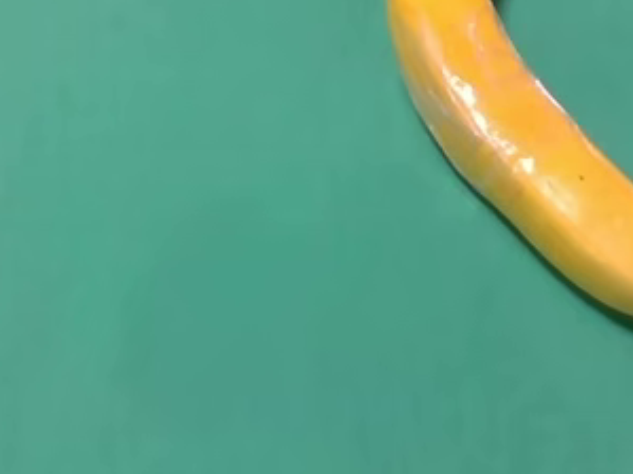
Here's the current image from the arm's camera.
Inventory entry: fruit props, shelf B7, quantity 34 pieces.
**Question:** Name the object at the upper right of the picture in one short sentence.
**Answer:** It is a glossy yellow-orange banana, possibly a toy one.

**Question:** I want to know how far the spot at pixel 242,79 is from the banana at 530,119. Roughly is fine.
**Answer:** About 0.11 m.

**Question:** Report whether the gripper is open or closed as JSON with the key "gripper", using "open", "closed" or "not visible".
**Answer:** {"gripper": "not visible"}

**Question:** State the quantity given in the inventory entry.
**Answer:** 34 pieces

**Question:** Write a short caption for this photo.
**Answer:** Shiny yellow banana on green

**Question:** What distance separates the banana at 530,119 from the camera? Roughly is fine.
**Answer:** About 0.41 m.

